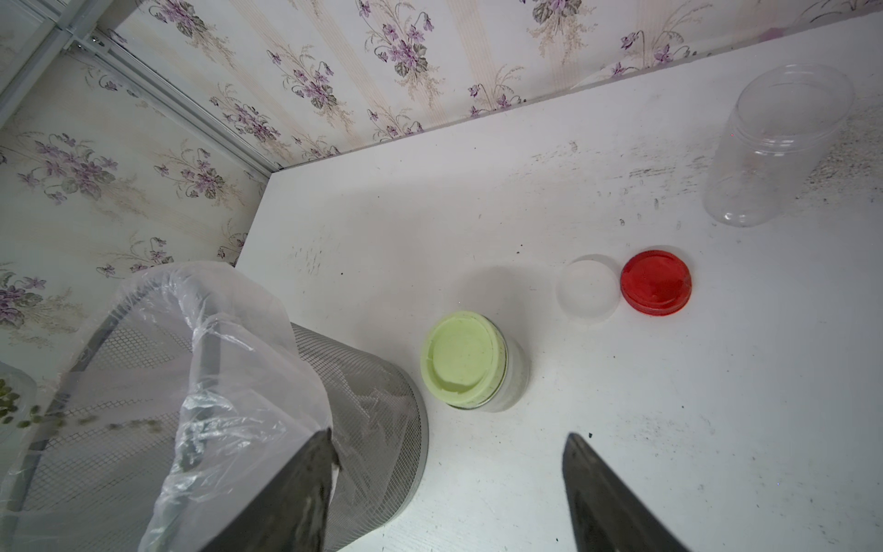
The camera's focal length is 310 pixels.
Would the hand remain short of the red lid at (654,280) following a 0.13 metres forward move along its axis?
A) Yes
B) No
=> A
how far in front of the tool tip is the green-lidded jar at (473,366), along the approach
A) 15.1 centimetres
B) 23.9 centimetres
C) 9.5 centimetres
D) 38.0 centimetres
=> A
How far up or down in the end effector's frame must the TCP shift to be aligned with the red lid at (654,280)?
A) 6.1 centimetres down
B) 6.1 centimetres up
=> A
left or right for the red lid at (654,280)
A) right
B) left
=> A
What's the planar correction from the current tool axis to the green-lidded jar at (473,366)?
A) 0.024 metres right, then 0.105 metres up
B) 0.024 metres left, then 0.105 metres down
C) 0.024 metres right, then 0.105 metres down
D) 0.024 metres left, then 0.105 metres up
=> C
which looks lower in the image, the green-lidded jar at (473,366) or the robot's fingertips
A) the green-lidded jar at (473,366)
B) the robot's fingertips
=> B
